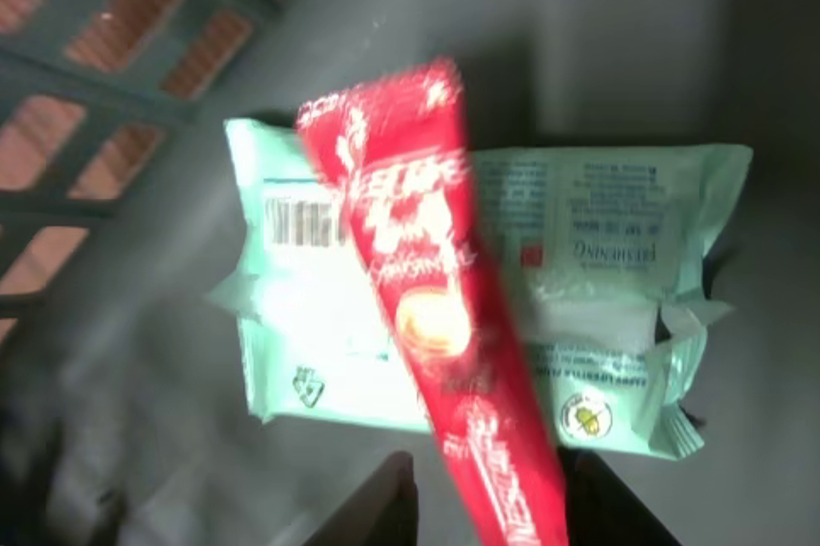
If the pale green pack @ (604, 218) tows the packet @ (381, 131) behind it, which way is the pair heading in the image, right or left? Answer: Right.
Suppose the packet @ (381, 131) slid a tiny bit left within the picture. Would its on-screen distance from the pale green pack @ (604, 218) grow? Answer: Yes.
